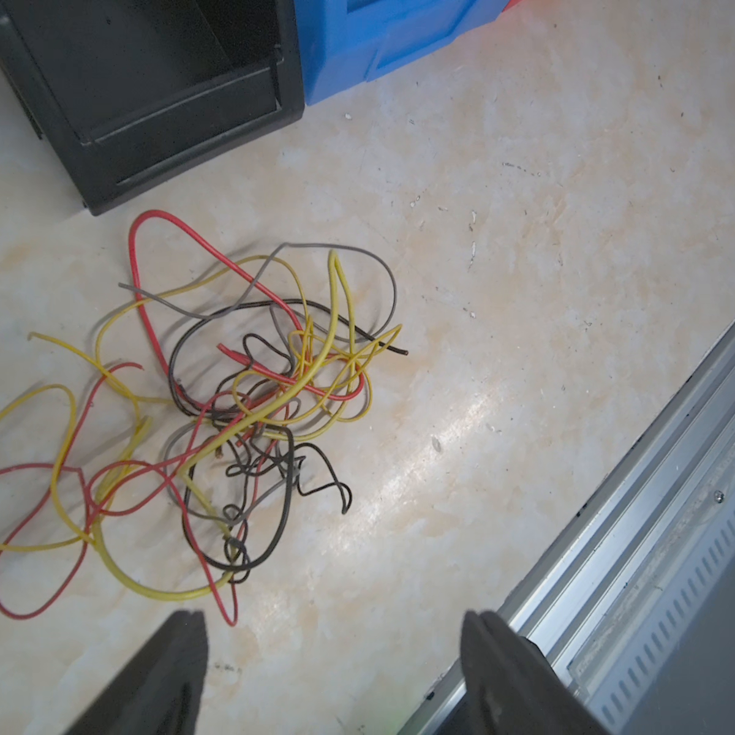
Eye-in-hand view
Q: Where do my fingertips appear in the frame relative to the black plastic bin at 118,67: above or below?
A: Below.
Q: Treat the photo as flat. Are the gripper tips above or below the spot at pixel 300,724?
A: Above.
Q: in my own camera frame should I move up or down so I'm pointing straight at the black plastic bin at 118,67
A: Up.
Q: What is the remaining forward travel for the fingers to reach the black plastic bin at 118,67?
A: About 19.6 cm.
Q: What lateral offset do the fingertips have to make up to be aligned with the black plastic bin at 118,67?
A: Left by 10.5 cm.
